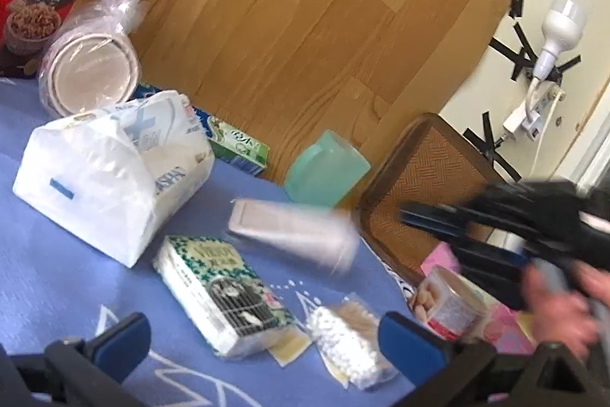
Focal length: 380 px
Question: With scissors working down from the picture's top, which of the green patterned tissue pack located at 225,291 or the white tissue pack located at 112,183 do they reach first?
Answer: The white tissue pack

Question: Which side of the frame, right or left, would you cut away to lose the green patterned tissue pack located at 225,291 while keeping the white tissue pack located at 112,183?
Answer: Right

Question: Viewed in portrait after an anticlockwise quarter-turn, does the white tissue pack located at 112,183 lie toward the top or bottom?
Answer: Bottom

